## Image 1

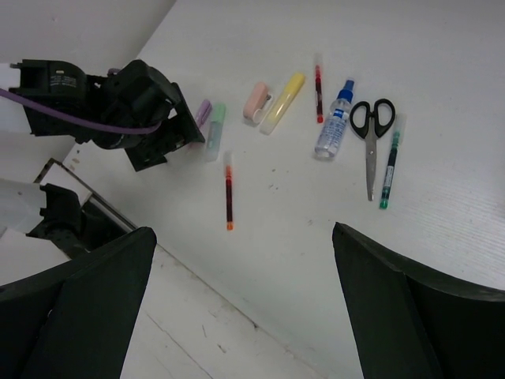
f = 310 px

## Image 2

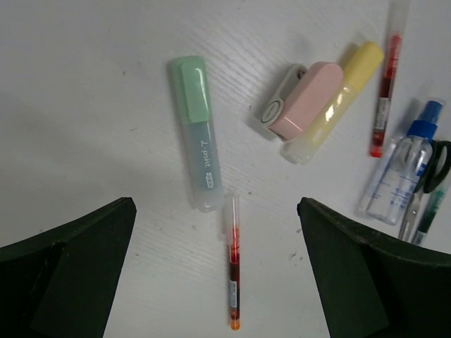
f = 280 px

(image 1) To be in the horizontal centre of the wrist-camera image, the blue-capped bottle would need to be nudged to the left.
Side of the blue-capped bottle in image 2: right.
